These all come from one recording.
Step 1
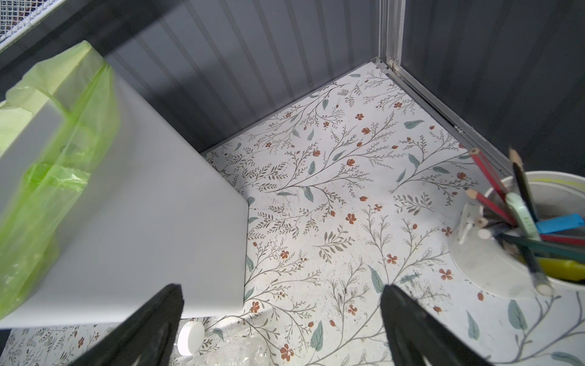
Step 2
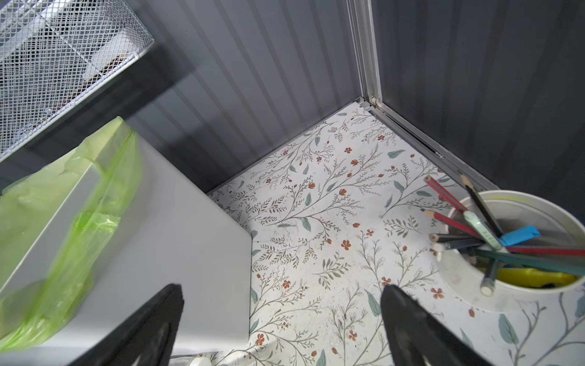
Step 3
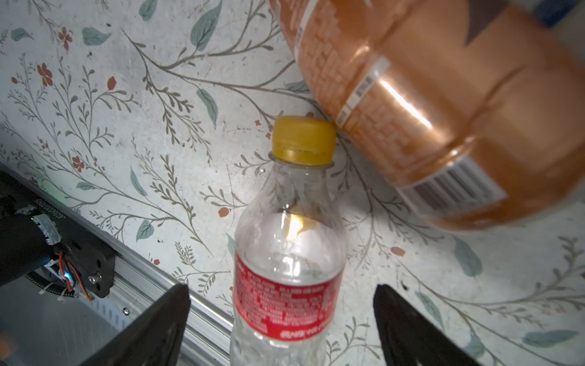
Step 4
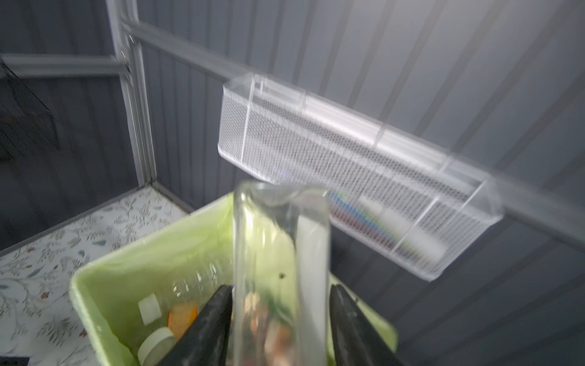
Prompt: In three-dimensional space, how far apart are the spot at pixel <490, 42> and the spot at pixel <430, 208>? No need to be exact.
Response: 20 centimetres.

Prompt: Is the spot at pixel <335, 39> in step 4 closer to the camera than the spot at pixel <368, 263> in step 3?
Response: No.

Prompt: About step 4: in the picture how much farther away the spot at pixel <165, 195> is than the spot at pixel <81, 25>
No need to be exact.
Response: 27 centimetres.

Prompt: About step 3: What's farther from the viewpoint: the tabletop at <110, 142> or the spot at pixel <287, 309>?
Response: The tabletop at <110, 142>.

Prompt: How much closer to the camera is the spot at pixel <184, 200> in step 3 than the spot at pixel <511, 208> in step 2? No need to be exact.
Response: 5 centimetres.

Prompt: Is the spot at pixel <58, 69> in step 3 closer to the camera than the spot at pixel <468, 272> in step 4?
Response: Yes.

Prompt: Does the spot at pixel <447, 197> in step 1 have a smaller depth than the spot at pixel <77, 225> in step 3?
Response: No.

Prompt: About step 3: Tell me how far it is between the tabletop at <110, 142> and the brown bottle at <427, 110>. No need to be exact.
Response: 23 centimetres.

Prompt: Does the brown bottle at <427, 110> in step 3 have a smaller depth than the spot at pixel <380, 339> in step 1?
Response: Yes.

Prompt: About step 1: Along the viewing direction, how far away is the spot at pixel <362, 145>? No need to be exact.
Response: 40 centimetres.

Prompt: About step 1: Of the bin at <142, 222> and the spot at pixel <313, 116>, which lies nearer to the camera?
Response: The bin at <142, 222>.

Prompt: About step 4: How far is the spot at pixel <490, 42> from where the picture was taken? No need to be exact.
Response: 25 centimetres.

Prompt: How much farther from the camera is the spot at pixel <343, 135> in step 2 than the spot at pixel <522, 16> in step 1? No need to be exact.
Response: 27 centimetres.

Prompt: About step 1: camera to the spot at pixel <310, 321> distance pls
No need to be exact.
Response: 30 centimetres.

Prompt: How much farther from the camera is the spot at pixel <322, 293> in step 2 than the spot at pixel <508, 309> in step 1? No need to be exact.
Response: 11 centimetres.

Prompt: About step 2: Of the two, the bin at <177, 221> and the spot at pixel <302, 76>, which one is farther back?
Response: The spot at pixel <302, 76>.

